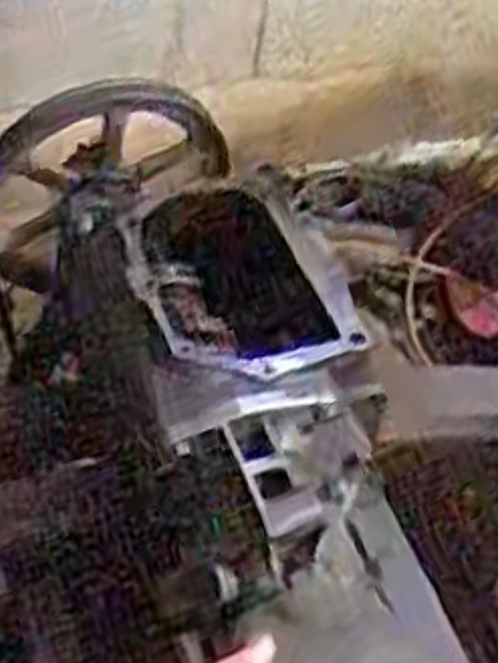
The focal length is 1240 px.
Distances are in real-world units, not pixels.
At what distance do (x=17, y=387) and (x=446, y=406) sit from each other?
359 mm

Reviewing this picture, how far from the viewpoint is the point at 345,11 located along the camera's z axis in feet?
6.142

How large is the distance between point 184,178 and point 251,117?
0.956m

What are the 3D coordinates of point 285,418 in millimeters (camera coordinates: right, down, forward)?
(23, 55, 826)

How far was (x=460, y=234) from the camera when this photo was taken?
2.011m

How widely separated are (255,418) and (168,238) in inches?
7.88

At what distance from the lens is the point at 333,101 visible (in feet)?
6.575

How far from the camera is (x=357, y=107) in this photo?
203.5 centimetres

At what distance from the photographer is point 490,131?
2.158 meters

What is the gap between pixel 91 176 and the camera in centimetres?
101.0

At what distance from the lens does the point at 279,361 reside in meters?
0.838

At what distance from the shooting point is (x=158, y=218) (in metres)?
0.949

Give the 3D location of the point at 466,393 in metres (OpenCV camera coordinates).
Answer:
(0.182, 0.051, 1.077)

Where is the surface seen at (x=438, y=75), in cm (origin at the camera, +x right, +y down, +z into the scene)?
(31.4, -42.4, 205.4)

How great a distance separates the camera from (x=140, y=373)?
98.7 centimetres
